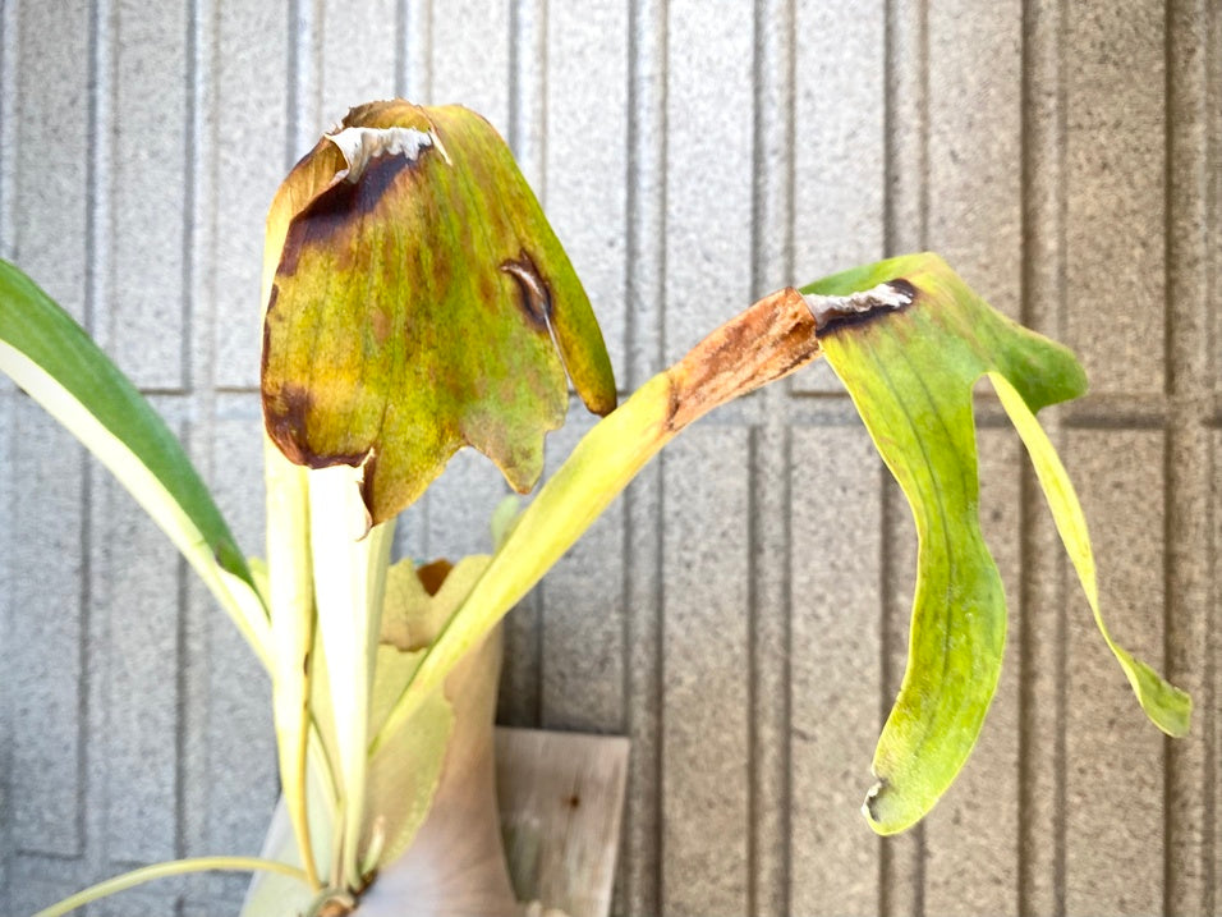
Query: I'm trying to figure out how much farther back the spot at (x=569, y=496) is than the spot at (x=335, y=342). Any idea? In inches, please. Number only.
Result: 4.6
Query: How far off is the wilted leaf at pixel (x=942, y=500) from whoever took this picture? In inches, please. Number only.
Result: 13.7
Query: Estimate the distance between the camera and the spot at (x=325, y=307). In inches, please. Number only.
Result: 13.1
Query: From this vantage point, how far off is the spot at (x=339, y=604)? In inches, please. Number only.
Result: 17.5
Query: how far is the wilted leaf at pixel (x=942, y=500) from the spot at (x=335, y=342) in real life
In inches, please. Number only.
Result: 7.2
